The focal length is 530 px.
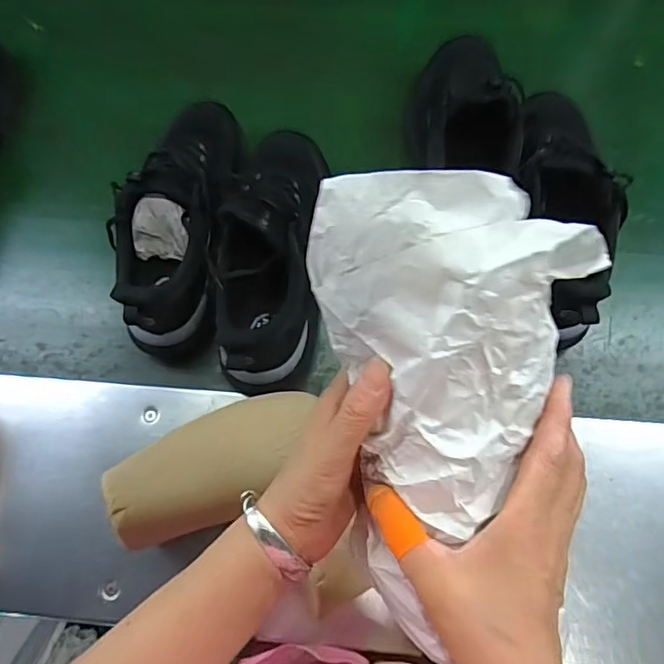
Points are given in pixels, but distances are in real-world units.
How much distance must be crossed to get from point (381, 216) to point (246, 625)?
8.98 inches

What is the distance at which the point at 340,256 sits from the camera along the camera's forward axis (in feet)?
0.862

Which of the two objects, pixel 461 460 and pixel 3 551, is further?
pixel 3 551

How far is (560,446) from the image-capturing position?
0.879 ft

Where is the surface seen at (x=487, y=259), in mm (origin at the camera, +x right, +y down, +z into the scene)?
(71, -33, 239)

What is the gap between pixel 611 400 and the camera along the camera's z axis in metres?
0.587

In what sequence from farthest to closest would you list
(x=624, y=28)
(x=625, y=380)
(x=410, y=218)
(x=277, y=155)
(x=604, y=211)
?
(x=624, y=28)
(x=277, y=155)
(x=625, y=380)
(x=604, y=211)
(x=410, y=218)

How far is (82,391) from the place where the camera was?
0.575 metres

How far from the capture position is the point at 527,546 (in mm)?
251

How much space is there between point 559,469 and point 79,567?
47.0 centimetres

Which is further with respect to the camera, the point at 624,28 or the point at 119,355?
the point at 624,28

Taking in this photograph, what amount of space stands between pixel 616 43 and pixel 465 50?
0.581 meters

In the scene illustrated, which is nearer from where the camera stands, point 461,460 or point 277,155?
point 461,460

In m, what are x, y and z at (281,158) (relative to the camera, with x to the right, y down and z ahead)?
(-0.062, -0.214, 0.648)

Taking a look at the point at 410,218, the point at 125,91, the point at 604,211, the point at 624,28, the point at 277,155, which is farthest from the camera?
the point at 624,28

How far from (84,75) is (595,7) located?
916 mm

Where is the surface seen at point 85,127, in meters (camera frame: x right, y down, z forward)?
(-0.351, -0.291, 0.749)

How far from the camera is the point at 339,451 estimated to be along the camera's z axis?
27.8 centimetres

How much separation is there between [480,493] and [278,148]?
523 millimetres

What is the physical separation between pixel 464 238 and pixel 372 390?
0.289 ft

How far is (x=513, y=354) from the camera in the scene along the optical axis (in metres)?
0.254

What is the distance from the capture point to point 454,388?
0.257 meters

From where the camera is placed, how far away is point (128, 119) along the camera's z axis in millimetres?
776
